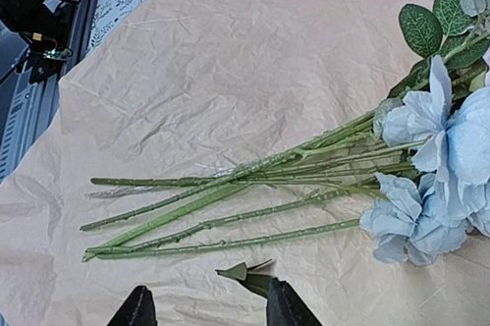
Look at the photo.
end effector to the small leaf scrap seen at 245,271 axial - 86 mm
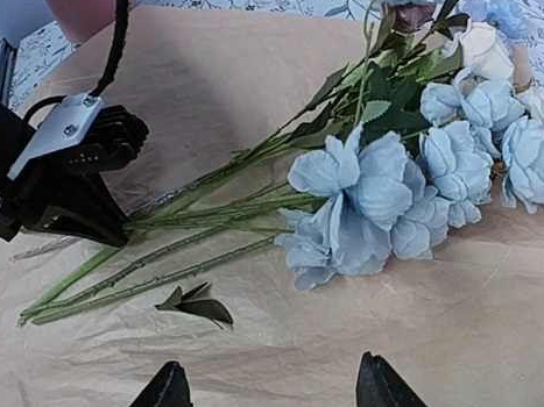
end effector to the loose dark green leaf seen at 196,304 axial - 140 mm
